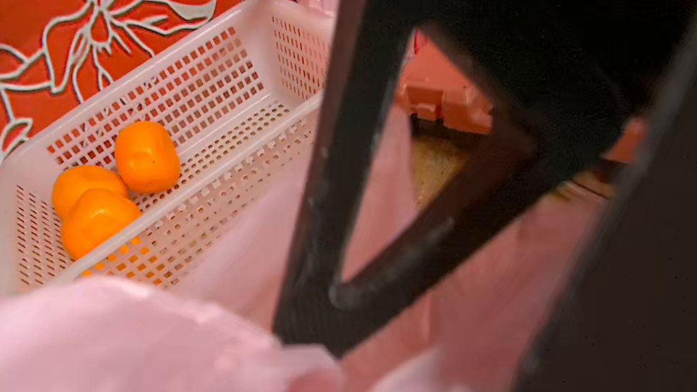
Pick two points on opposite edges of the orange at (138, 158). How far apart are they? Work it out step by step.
Physical size ≈ 6.1 cm
Edge pixels: (117, 164), (175, 150)
Size in the image = √((175 − 117)² + (164 − 150)²) = 60 px
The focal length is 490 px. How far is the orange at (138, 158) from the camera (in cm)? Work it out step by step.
Distance from the camera = focal length × physical size ÷ size in the image = 490 × 6.1 ÷ 60 = 49.8 cm
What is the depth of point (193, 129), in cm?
59.0
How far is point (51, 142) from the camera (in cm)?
53.3
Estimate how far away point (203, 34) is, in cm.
56.5
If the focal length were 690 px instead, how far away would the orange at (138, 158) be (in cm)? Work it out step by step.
Distance from the camera = focal length × physical size ÷ size in the image = 690 × 6.1 ÷ 60 = 70.2 cm
